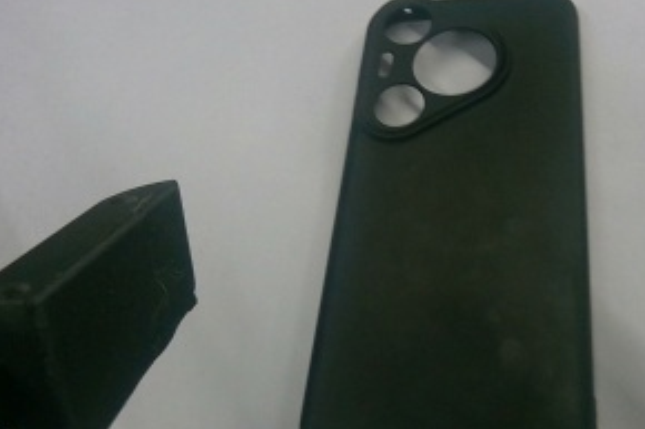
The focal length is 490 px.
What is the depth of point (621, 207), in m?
0.148
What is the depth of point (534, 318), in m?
0.131
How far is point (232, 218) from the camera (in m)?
0.176
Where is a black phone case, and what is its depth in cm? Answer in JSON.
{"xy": [448, 385], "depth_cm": 12.9}
